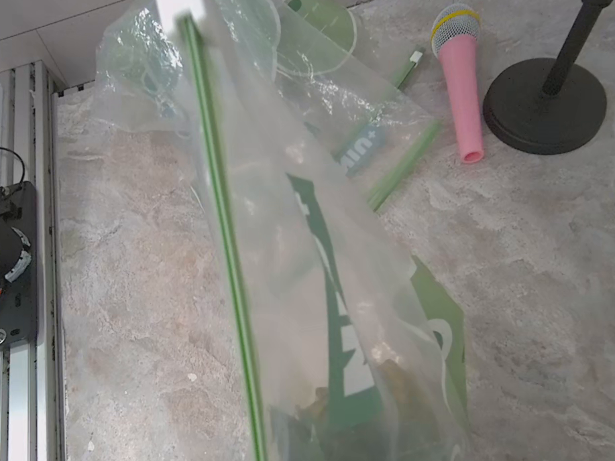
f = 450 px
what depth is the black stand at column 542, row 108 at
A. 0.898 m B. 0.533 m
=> B.
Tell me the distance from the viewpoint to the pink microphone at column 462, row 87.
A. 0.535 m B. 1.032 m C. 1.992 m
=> A.
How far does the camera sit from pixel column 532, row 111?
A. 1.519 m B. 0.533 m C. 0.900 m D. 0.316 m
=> B.
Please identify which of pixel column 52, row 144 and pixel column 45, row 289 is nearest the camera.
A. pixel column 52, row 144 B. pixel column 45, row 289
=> B.
